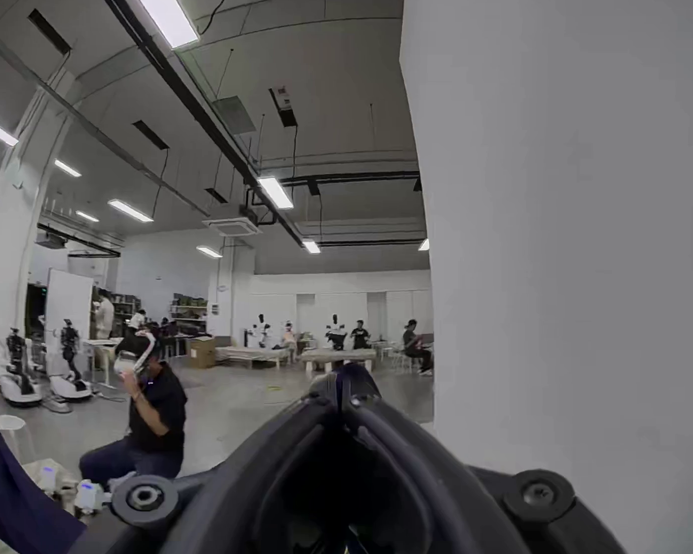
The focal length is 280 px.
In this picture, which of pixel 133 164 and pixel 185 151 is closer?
pixel 133 164

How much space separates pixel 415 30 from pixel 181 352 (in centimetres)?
1022.7

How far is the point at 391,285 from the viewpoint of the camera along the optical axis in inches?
356.41

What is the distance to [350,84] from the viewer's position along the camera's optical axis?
14.068 ft

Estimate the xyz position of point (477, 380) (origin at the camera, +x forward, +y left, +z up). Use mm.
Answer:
(781, -398, -321)

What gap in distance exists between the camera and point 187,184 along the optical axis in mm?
7376

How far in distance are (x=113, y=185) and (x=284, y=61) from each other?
6947 millimetres

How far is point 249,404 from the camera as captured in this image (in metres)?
4.201

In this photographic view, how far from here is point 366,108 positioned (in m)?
4.910

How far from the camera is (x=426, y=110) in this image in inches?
46.08

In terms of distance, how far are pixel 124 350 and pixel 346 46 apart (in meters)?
4.710

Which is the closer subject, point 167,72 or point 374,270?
point 167,72

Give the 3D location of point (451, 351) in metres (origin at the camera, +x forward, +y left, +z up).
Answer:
(1.051, -0.412, -0.296)

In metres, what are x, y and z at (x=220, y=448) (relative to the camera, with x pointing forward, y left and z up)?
(2.487, 1.315, -1.847)

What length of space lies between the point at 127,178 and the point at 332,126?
6258 mm

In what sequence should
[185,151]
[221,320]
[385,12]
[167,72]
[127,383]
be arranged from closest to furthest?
1. [127,383]
2. [167,72]
3. [385,12]
4. [185,151]
5. [221,320]

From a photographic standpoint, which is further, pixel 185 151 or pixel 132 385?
pixel 185 151

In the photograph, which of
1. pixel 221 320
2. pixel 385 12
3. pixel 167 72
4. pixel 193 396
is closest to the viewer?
pixel 167 72

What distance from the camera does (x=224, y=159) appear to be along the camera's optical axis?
628.9 centimetres

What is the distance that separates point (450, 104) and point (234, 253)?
30.714 ft

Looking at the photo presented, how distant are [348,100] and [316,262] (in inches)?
212.61

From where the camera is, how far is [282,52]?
11.313ft

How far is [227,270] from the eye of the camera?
30.172 feet
